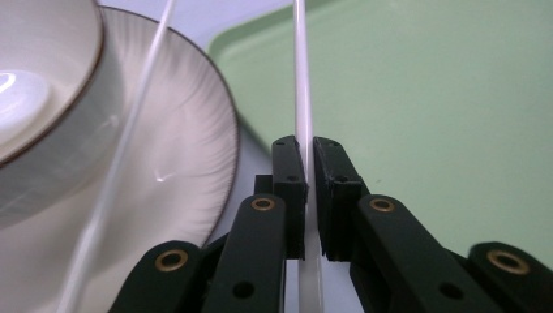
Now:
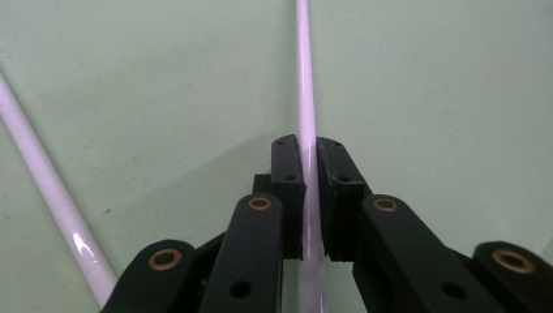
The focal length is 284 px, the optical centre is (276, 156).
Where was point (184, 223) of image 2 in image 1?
[414, 191]
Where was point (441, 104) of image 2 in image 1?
[537, 118]
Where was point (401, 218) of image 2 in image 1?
on the gripper
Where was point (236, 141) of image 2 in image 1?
[426, 145]
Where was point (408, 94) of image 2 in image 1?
[514, 112]
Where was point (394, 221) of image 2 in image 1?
on the gripper
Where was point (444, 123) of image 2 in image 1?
[542, 129]
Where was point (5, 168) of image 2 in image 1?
hidden
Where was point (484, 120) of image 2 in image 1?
out of view
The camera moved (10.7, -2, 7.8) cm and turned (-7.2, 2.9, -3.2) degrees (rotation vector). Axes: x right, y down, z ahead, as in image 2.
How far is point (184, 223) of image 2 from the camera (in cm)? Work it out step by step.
In image 1: (414, 191)
Lens distortion: small
With the camera's turn undone = (414, 191) rotated by (7.2, -2.9, 3.2) degrees = (394, 162)
Disparity in x = 394 − 184 = 210 px
Pixels from centre = 394 − 276 = 118 px
Depth = (focal length × move right − pixels from centre × move ahead) / disparity = (284 × 10.7 − 118 × 7.8) / 210 = (3038.8 − 920.4) / 210 = 2118.4 / 210 = 10.1 cm
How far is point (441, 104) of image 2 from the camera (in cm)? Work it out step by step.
In image 1: (537, 118)
Lens distortion: small
With the camera's turn undone = (537, 118) rotated by (7.2, -2.9, 3.2) degrees = (519, 97)
Disparity in x = 519 − 441 = 78 px
Pixels from centre = 519 − 276 = 243 px
Depth = (focal length × move right − pixels from centre × move ahead) / disparity = (284 × 10.7 − 243 × 7.8) / 78 = (3038.8 − 1895.4) / 78 = 1143.4 / 78 = 14.7 cm
